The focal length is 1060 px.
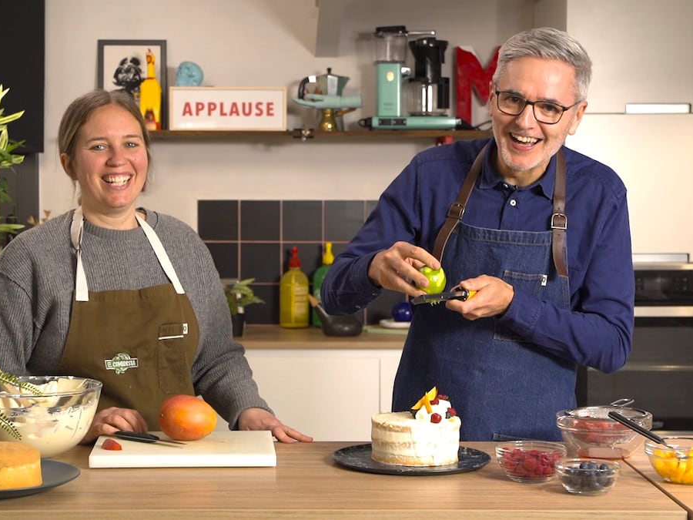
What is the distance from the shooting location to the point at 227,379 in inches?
93.9

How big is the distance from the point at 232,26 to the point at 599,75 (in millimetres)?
1519

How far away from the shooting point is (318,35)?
423 cm

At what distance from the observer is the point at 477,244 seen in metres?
2.28

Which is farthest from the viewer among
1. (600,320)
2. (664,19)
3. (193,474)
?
(664,19)

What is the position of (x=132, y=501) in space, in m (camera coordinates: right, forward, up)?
(-0.32, 1.58, -0.36)

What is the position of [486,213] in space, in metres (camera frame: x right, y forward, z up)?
(0.30, 2.30, 0.10)

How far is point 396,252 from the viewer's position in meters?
2.05

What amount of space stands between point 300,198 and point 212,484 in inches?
114

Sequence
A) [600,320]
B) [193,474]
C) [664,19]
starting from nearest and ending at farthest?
[193,474] → [600,320] → [664,19]

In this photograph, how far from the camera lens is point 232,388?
236cm

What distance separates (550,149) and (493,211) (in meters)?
0.20

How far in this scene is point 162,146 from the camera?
175 inches

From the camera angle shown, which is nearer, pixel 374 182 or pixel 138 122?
pixel 138 122

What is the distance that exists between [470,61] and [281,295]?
1259 millimetres

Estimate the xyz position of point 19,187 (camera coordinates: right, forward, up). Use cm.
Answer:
(-137, 439, 30)

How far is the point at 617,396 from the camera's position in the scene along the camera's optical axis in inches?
158

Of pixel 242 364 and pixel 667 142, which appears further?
pixel 667 142

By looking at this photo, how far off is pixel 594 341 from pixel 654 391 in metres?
2.04

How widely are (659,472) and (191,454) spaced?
0.78 m

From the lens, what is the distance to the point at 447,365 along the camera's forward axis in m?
2.26

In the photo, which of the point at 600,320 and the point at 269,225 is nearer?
the point at 600,320

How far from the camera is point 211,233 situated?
4518 millimetres
